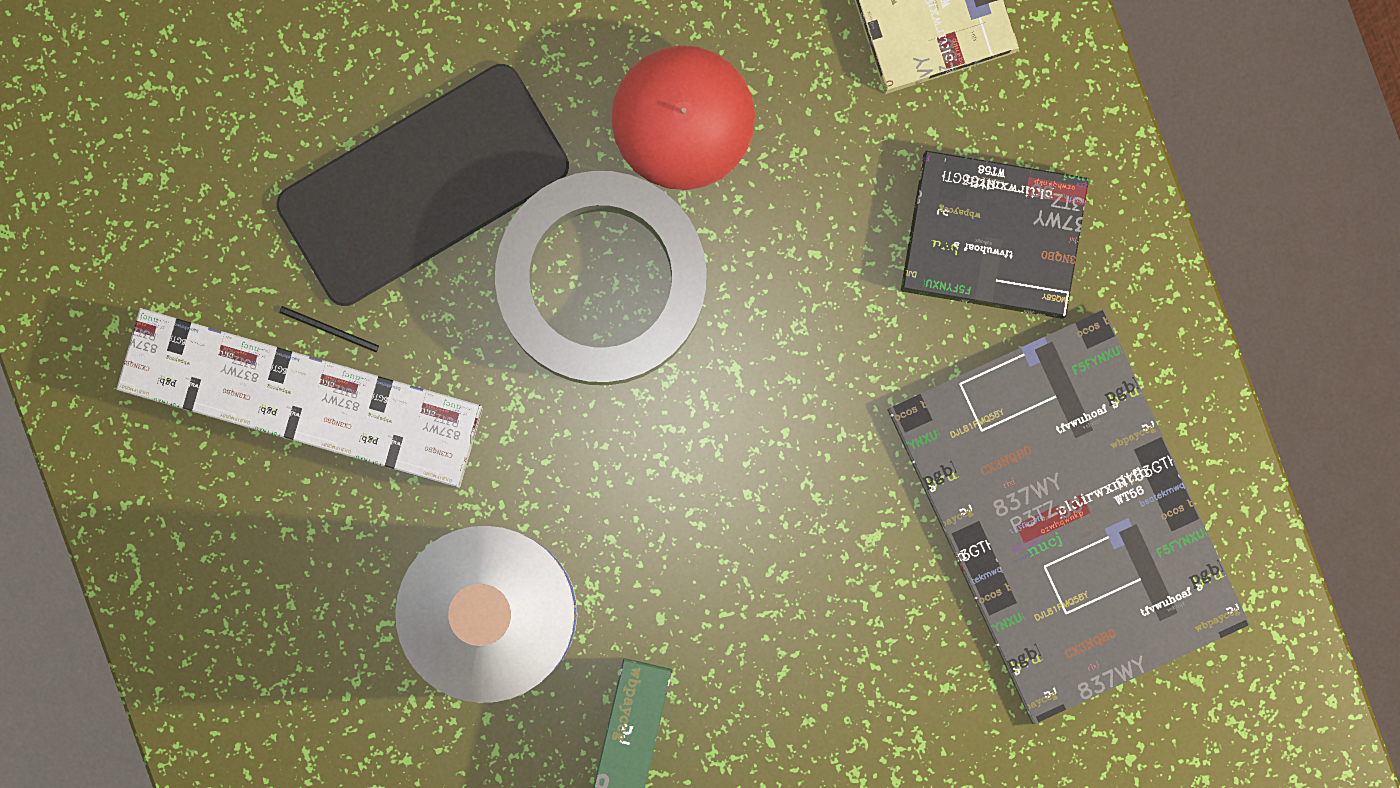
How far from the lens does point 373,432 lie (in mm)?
2914

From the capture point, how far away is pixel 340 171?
2.950 m

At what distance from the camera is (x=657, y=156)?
2.898m

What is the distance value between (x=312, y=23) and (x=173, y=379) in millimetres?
211

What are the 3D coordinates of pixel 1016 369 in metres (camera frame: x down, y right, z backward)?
(-0.013, 0.170, -2.943)

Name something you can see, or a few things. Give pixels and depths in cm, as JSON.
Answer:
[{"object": "bottle", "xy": [485, 614], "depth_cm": 264.0}, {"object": "box", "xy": [299, 398], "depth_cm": 291.5}]

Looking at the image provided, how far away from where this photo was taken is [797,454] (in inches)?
116.36

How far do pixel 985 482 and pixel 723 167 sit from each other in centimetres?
22.2

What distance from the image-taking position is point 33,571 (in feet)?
11.894

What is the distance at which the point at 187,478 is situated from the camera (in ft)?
9.682

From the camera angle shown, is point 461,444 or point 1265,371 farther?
point 1265,371

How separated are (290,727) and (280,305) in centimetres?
22.8

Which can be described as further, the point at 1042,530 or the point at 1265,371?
the point at 1265,371

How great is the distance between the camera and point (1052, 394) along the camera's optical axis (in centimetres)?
294.3

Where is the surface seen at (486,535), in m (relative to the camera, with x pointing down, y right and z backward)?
(0.070, -0.106, -2.710)

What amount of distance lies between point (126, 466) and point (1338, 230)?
1.021 meters

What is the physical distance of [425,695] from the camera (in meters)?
2.948
